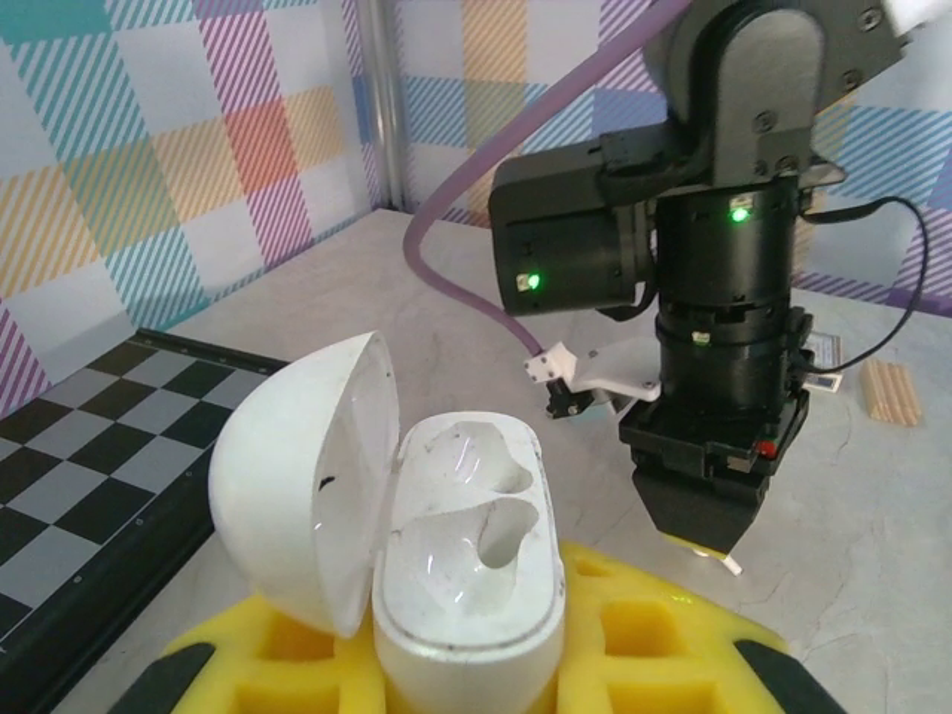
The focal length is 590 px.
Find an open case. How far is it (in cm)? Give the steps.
Location: (464, 573)
Edge pixels: (244, 401), (562, 634)
Span in the image = √((562 - 244)² + (634 - 401)²) = 394 px
True span ≈ 4.1 cm
Depth = focal length × true span / span in the image = 590 × 4.1 / 394 = 6.1 cm
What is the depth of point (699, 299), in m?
0.244
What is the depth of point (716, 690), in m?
0.054
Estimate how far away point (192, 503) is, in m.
0.354
